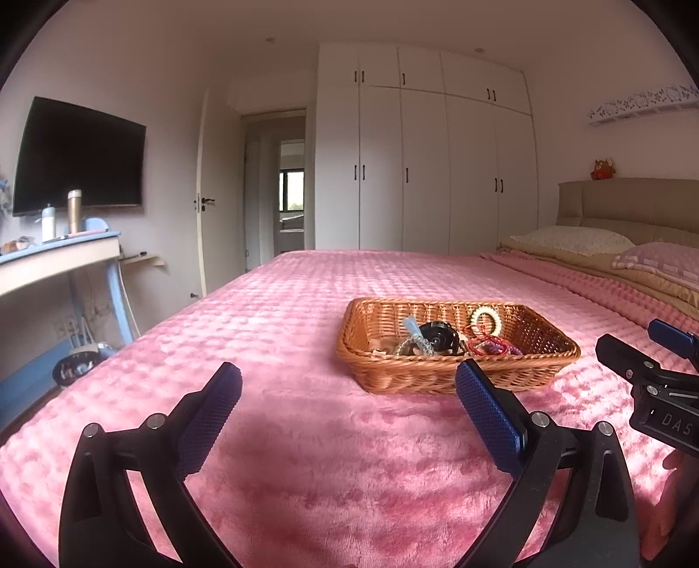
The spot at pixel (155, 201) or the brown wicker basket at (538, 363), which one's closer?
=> That would be the brown wicker basket at (538, 363).
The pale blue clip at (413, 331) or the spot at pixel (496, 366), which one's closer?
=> That would be the spot at pixel (496, 366).
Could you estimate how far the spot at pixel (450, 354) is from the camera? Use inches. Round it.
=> 12 in.
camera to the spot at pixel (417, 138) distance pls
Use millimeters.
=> The spot at pixel (417, 138) sits about 1921 mm away.
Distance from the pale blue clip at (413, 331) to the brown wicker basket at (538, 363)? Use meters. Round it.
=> I'd say 0.15 m.
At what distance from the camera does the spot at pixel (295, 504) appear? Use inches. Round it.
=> Roughly 5 in from the viewpoint.
